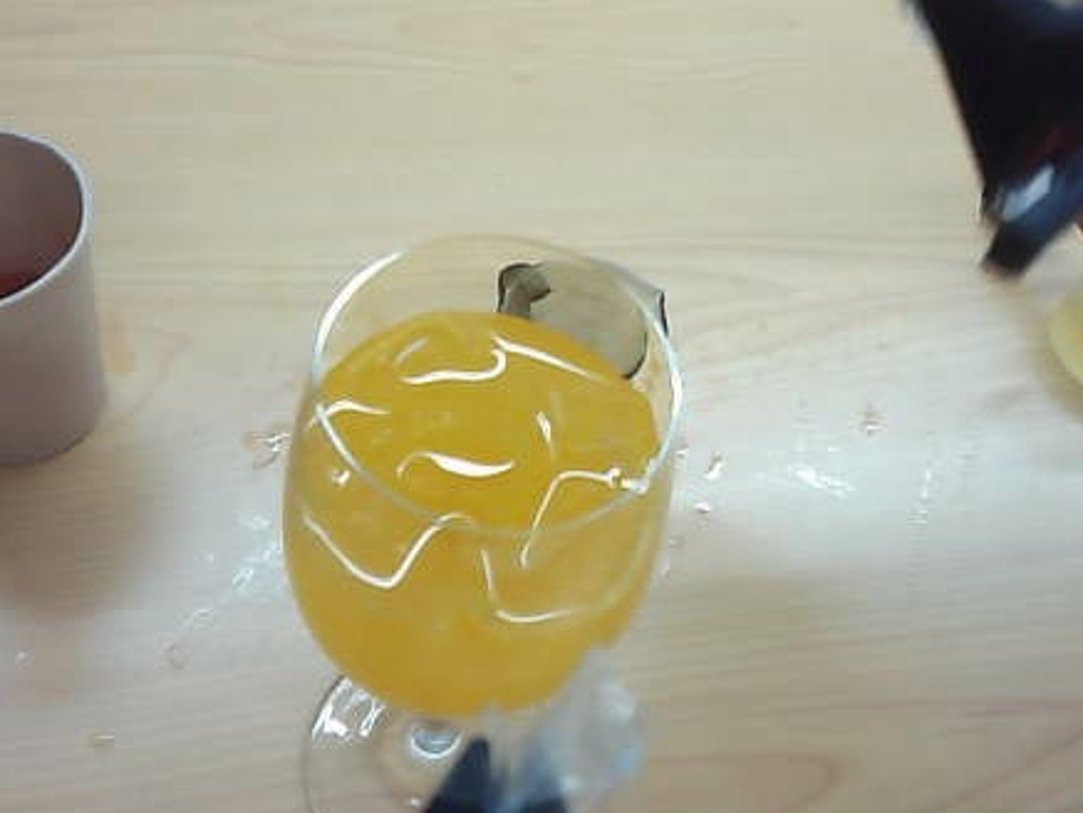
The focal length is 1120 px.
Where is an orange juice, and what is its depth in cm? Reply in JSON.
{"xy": [477, 499], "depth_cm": 20.8}
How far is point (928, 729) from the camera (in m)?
0.384
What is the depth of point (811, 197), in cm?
54.1
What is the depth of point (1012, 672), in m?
0.403
